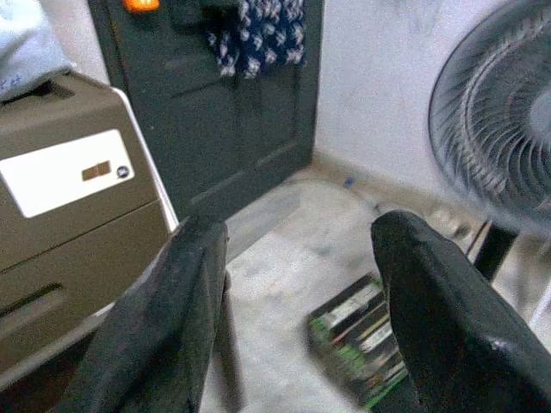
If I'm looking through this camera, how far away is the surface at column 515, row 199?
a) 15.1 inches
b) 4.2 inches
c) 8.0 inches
a
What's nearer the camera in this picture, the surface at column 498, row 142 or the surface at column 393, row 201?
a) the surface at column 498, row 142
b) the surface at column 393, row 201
a
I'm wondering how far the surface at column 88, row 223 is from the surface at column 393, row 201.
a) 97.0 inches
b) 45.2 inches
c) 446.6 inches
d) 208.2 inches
b
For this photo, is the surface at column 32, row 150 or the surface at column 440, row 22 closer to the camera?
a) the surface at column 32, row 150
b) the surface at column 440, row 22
a
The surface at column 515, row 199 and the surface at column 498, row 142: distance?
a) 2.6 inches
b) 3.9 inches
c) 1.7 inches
a
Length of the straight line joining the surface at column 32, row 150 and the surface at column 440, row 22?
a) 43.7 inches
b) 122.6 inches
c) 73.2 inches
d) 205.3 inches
a
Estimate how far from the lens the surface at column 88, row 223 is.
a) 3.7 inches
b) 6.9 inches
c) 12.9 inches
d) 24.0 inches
c
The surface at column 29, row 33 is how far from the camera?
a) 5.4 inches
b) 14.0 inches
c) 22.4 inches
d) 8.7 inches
b
